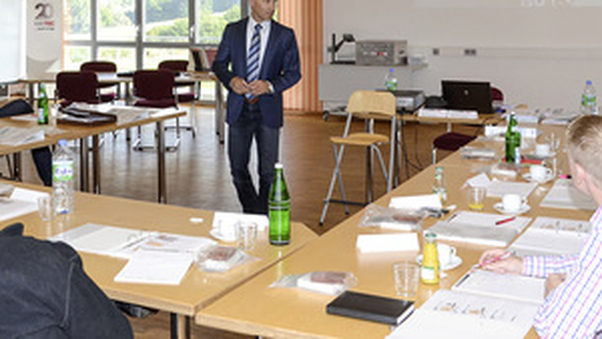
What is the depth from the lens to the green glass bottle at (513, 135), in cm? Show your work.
Edges: (512, 113), (511, 163)
Physical size parallel to the image plane ~ 24.3 cm
Size in pixels = sqrt((512 - 511)**2 + (163 - 113)**2) = 50 px
Focal length ~ 980 px
Depth = focal length * physical size / size in pixels = 980 * 24.3 / 50 = 476.3 cm
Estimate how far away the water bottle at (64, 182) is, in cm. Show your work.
Edges: (63, 140), (62, 214)
Physical size parallel to the image plane ~ 29.7 cm
Size in pixels = sqrt((63 - 62)**2 + (214 - 140)**2) = 74 px
Depth = focal length * physical size / size in pixels = 980 * 29.7 / 74 = 393.3 cm
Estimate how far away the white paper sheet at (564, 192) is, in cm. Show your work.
Edges: (540, 202), (596, 205)
Physical size parallel to the image plane ~ 22.0 cm
Size in pixels = sqrt((596 - 540)**2 + (205 - 202)**2) = 56 px
Depth = focal length * physical size / size in pixels = 980 * 22.0 / 56 = 385.0 cm
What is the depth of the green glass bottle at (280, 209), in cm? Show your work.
Edges: (278, 162), (279, 245)
Physical size parallel to the image plane ~ 27.4 cm
Size in pixels = sqrt((279 - 278)**2 + (245 - 162)**2) = 83 px
Depth = focal length * physical size / size in pixels = 980 * 27.4 / 83 = 323.5 cm
